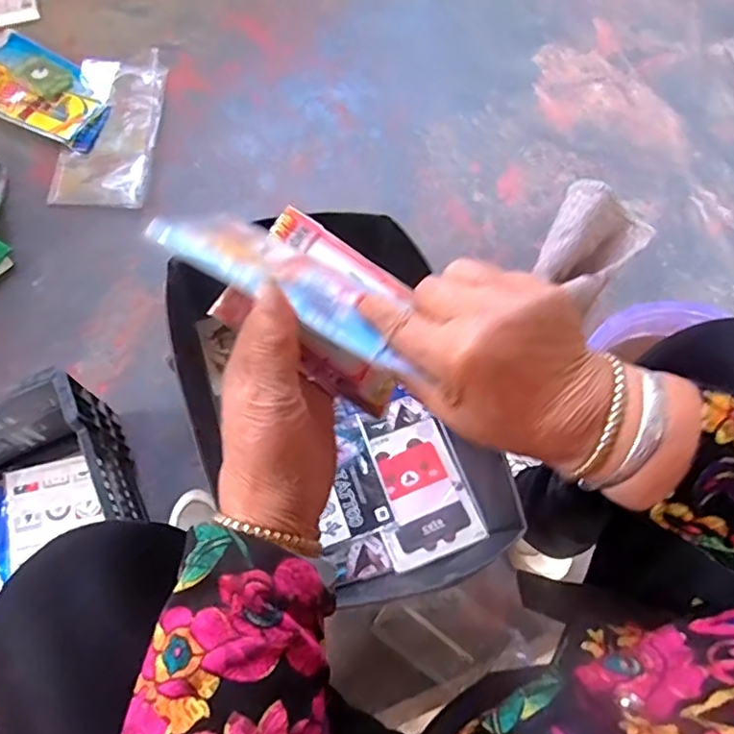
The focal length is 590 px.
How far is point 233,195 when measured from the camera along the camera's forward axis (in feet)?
3.09

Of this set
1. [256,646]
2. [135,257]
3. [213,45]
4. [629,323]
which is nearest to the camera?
[256,646]

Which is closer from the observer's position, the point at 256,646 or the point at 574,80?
the point at 256,646

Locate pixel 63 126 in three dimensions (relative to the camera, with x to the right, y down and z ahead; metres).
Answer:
(-0.515, -0.409, 0.956)

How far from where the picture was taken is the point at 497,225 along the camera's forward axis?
3.186 ft

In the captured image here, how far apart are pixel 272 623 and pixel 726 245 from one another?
3.245ft

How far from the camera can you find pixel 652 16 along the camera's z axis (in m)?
1.19

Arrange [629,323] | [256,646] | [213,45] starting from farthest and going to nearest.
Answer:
[213,45], [629,323], [256,646]

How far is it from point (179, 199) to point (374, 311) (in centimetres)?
72.3

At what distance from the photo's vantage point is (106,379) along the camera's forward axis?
0.81 meters

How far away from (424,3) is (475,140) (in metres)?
0.36

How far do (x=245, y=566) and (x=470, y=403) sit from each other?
12.7 cm

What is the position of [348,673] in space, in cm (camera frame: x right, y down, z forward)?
(-2.4, 36.5, 71.9)

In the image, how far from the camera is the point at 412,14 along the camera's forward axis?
1146 millimetres

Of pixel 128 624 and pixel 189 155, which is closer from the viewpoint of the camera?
pixel 128 624

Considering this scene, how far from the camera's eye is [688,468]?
0.28 meters

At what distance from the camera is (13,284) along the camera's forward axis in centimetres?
87.8

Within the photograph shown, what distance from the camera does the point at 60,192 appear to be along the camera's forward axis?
0.92m

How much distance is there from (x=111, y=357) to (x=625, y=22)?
1168mm

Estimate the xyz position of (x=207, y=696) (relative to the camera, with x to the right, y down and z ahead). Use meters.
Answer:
(-0.068, 0.140, 0.254)

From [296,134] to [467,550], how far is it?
0.73 m

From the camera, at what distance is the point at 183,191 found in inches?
36.43

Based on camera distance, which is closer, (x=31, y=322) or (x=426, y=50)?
(x=31, y=322)
